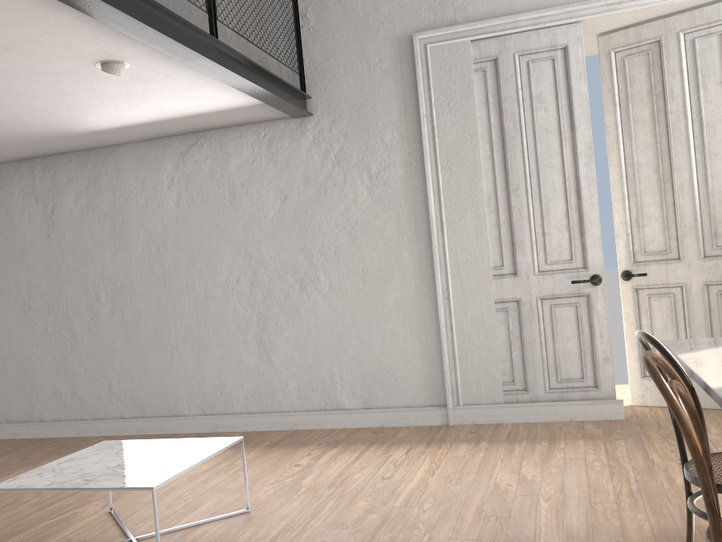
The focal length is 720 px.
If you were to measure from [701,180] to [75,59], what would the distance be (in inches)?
162

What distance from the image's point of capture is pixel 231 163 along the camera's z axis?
5815 mm

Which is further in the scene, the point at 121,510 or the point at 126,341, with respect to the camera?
the point at 126,341

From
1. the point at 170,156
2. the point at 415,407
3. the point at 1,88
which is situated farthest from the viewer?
the point at 170,156

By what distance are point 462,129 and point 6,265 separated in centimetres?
421

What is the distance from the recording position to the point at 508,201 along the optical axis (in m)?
5.25

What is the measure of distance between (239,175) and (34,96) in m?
1.73

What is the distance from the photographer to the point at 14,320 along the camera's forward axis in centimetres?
644

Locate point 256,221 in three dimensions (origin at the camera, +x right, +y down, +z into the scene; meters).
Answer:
(-0.84, -0.40, 5.77)

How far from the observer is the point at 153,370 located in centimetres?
606

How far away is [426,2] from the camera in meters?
5.35

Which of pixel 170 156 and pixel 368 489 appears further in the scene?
pixel 170 156

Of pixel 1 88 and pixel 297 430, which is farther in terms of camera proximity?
pixel 297 430

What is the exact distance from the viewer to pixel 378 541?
3.17 metres

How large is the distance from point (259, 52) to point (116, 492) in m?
3.44

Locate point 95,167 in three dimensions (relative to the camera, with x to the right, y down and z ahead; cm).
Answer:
(-228, -89, 617)

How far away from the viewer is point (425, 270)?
5396 millimetres

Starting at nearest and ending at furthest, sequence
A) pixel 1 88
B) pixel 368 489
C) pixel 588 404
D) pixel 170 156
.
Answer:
pixel 368 489 < pixel 1 88 < pixel 588 404 < pixel 170 156

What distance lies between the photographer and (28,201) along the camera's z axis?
20.9 ft

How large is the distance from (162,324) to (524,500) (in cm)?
358

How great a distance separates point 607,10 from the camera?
4990 mm

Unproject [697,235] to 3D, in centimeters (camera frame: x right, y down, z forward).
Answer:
(237, -25, 505)

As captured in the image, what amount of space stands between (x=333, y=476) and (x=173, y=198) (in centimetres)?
286
